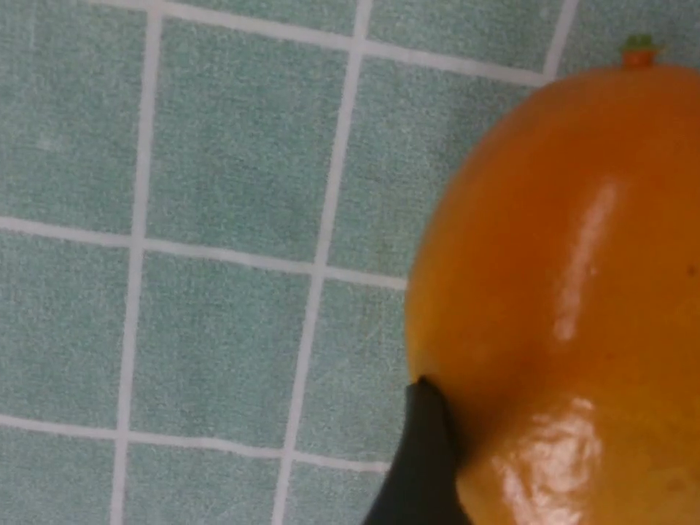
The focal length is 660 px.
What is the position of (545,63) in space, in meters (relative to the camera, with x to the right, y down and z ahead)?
(0.042, -0.043, 0.143)

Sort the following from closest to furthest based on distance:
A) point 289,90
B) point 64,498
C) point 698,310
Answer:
point 698,310
point 289,90
point 64,498

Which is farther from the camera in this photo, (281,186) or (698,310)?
(281,186)

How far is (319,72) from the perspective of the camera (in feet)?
0.46

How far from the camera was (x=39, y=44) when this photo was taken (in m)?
0.13

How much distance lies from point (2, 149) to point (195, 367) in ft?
0.21

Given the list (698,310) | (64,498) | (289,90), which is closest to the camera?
(698,310)

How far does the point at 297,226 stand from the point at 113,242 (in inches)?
1.63

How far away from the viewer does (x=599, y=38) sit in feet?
0.47

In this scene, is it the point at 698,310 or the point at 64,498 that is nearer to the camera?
the point at 698,310

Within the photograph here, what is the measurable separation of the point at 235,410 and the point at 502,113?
9.4 centimetres

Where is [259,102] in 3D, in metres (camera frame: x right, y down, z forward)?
(-0.019, -0.034, 0.141)

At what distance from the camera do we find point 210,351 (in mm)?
158

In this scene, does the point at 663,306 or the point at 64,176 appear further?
the point at 64,176

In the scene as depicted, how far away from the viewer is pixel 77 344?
15.4cm

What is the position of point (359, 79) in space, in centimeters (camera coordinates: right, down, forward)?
(0.2, -3.9, 14.2)

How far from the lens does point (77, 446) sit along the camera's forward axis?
163 millimetres

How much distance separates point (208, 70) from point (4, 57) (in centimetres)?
4.0

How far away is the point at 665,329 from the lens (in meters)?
0.09

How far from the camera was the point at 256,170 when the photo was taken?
145mm

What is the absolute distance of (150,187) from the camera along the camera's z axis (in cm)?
14.5

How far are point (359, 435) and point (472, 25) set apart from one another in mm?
99

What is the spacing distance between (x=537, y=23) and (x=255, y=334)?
93 mm
